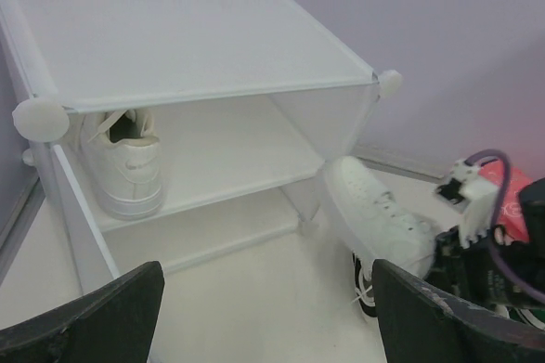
Which of left or right would make the claim 'the round white knob at [41, 120] isn't on the gripper's ___' a lie, judging by the camera view? left
To centre the round white knob at [41, 120] in the photo, should the round white knob at [41, 120] be slid right or left, as seen from the camera? right
